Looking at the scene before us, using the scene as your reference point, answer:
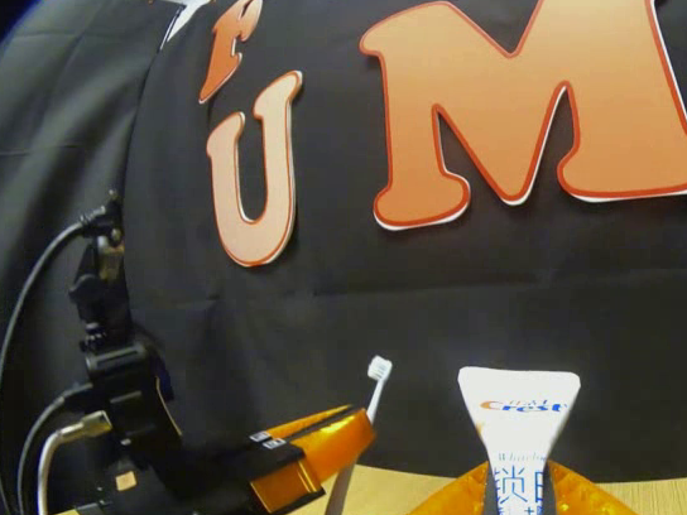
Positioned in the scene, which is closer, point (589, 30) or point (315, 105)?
point (589, 30)

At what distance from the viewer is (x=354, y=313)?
496mm

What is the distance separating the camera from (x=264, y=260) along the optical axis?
606mm

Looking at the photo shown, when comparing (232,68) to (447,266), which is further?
(232,68)

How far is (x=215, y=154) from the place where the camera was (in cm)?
71.1

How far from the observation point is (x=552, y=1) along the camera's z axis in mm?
303

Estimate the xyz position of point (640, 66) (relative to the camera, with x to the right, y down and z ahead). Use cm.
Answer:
(23.8, -21.0, 25.3)

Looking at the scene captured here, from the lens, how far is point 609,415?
0.994ft

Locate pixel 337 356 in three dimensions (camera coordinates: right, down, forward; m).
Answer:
(-0.013, 0.145, 0.526)

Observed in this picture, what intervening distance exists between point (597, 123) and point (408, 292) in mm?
278

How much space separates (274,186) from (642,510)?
0.645m

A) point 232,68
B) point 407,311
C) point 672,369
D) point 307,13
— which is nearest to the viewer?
point 672,369

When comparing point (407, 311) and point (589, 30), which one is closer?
point (589, 30)

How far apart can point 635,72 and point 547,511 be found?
381 millimetres

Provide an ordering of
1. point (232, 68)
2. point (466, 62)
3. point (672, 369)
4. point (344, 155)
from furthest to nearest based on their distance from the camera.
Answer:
point (232, 68) → point (344, 155) → point (466, 62) → point (672, 369)

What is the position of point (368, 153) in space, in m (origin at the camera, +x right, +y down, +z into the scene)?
(0.022, -0.136, 0.462)

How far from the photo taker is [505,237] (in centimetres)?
35.8

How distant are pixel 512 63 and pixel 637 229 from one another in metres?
0.224

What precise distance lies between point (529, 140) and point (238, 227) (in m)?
0.474

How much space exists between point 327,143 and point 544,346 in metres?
0.378

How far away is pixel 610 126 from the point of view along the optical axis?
0.916 feet

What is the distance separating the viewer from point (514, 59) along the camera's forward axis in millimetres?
335

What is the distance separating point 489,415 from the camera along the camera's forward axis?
14.2 cm
